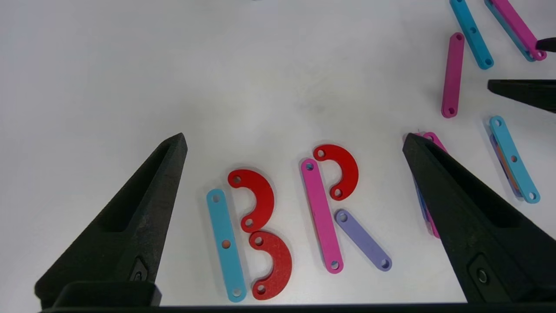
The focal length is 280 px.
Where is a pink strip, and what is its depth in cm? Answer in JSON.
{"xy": [309, 168], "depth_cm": 33.4}
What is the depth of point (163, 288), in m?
0.294
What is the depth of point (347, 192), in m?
0.331
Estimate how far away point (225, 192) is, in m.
0.320
